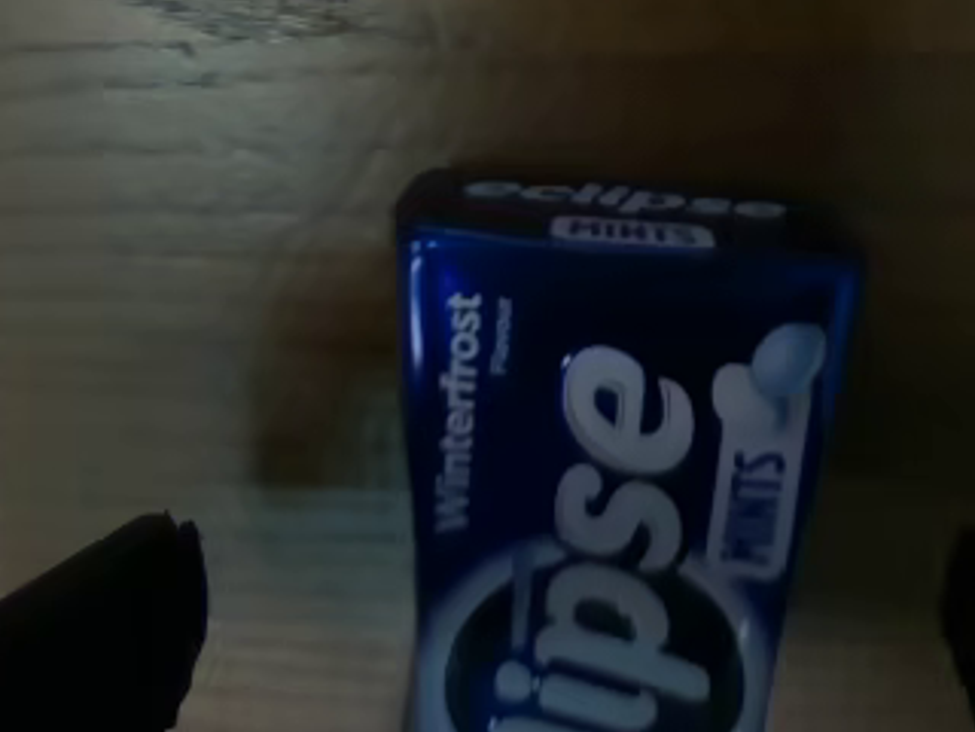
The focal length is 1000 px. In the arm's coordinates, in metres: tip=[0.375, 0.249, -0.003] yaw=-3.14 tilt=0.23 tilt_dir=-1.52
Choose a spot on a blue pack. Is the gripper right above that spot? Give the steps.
Blue pack: at (629, 315)
Going straight down, the gripper lands at: (589, 526)
Offset right in the picture ≈ 0.003 m
Offset up in the picture ≈ 0.027 m
Picture right, in the arm's axes = (cos(yaw), sin(yaw)) = (cos(-3.14), sin(-3.14)) = (-1.000, -0.002)
Picture up, in the arm's axes = (-sin(yaw), cos(yaw)) = (0.002, -1.000)
Move = offset right × picture right + offset up × picture up = 0.003 × (-1.000, -0.002) + 0.027 × (0.002, -1.000) = (-0.003, -0.027) m
Target = tip + move = (0.375, 0.249) + (-0.003, -0.027) = (0.372, 0.222) m
Length of the move = √((-0.003)² + (-0.027)²) = 0.027 m
Lined up (within 0.02 m)? 0.027 ≥ 0.02, so no
